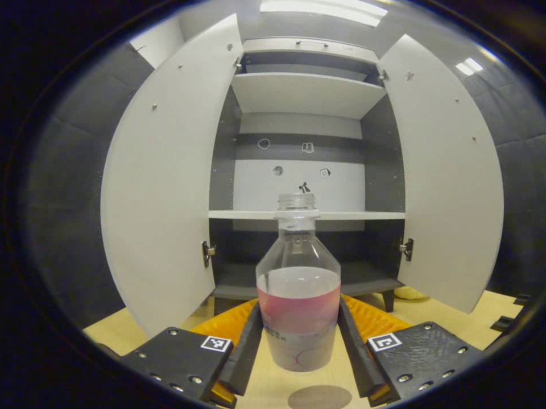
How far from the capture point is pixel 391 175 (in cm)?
48.1

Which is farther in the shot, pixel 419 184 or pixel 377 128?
pixel 377 128

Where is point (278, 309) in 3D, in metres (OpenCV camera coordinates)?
(0.002, 0.077, 0.101)

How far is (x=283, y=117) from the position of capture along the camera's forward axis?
27.72 inches

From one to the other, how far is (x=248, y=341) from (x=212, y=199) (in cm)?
43.7

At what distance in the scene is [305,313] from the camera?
3.74 inches

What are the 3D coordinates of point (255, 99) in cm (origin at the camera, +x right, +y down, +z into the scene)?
(-8.3, -46.6, 60.5)

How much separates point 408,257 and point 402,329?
382 millimetres

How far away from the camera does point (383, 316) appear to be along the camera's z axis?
0.275 ft

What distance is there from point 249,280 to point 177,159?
373mm

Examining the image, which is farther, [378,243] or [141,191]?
[378,243]

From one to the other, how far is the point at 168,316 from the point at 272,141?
2.361 feet

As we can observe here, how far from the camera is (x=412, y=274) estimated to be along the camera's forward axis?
0.311 metres

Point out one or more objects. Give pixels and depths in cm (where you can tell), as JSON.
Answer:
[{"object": "bottle", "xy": [298, 295], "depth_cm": 9.6}, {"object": "cabinet", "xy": [305, 171], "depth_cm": 69.2}, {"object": "coaster", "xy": [319, 396]}]

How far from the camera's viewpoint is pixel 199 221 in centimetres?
36.3

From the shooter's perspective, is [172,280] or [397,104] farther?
[397,104]

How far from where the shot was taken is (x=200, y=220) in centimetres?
36.9

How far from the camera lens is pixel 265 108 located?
673 millimetres
